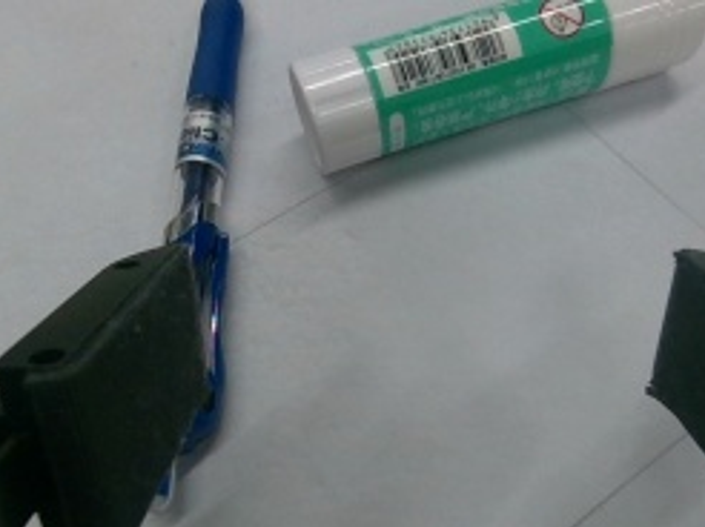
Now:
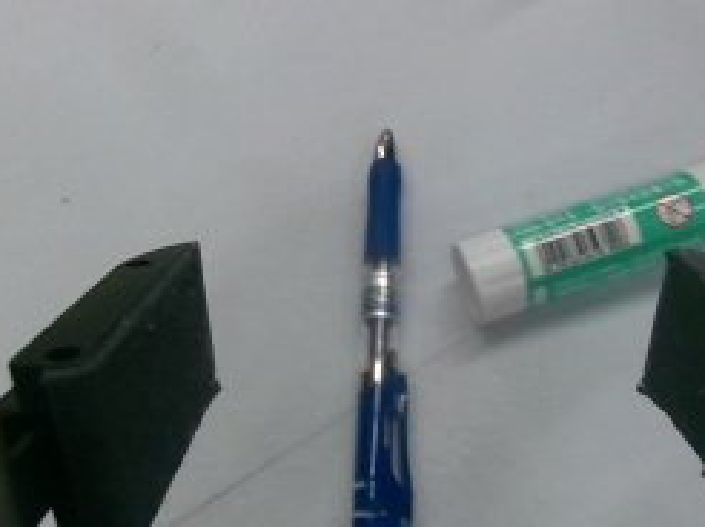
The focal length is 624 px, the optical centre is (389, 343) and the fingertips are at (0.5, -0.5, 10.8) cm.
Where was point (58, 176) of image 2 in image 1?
out of view
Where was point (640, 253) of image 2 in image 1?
[524, 73]
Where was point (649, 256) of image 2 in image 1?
[535, 78]
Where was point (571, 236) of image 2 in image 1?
[436, 52]
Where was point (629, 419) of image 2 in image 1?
[513, 289]
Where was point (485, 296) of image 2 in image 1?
[323, 125]
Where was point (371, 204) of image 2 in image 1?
[199, 43]
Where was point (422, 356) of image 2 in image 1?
[256, 219]
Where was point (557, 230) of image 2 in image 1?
[417, 43]
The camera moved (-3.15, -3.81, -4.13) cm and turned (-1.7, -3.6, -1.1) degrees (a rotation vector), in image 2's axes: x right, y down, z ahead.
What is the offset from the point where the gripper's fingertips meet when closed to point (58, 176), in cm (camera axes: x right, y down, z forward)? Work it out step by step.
Match in image 1: out of view, so can't triangulate
Depth ≈ 22.9 cm
Right of the camera ≈ -12.3 cm
Down from the camera ≈ -6.2 cm
From the fingertips = (right, down, depth) - fingertips = (-12.3, -6.2, 22.9) - (0.5, -0.5, 10.8) = (-12.8, -5.7, 12.1) cm
Would closing now pinch that exact spot? no
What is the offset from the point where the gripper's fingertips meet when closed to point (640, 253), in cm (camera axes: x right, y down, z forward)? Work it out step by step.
Match in image 1: (524, 73)
Lens distortion: small
With the camera's turn undone = (524, 73) rotated by (1.7, 3.6, 1.1) degrees = (573, 49)
Parallax in y = 49 - 253 = -204 px
Pixels from centre = 49 - 343 = -294 px
Depth = (focal length · move down - pixels from centre · move ahead) / parallax = (624 · (-3.81) - (-294) · (-4.13)) / (-204) = (-2377.44 - 1214.22) / (-204) = -3591.66 / (-204) = 17.6 cm
Right of the camera = (x - centre x) · depth / focal length = (640 - 389) · 17.6 / 624 = 7.1 cm
Down from the camera = (y - centre y) · depth / focal length = (253 - 343) · 17.6 / 624 = -2.5 cm
From the fingertips = (right, down, depth) - fingertips = (7.1, -2.5, 17.6) - (0.5, -0.5, 10.8) = (6.6, -2.0, 6.8) cm
Would closing now pinch that exact spot? no
